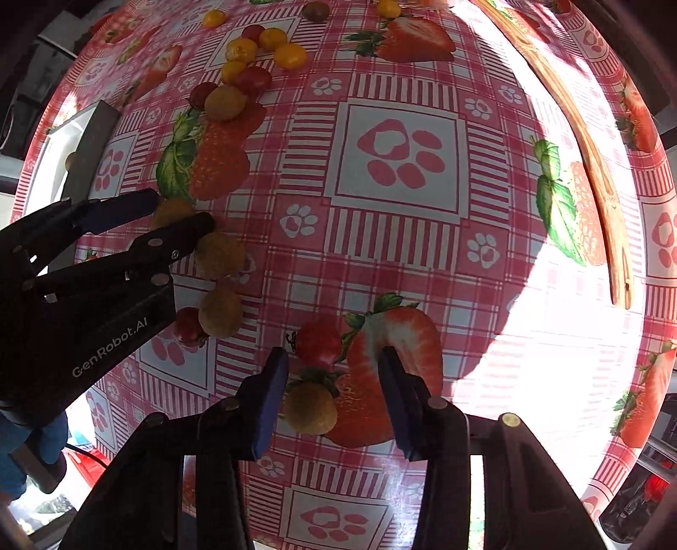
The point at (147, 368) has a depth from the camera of 14.8 centimeters.
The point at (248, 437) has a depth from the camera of 6.2 centimeters.
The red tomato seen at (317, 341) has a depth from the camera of 11.7 centimeters.
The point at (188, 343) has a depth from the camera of 12.4 centimeters.
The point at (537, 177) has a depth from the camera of 11.1 centimeters.
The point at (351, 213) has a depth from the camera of 12.9 centimeters.
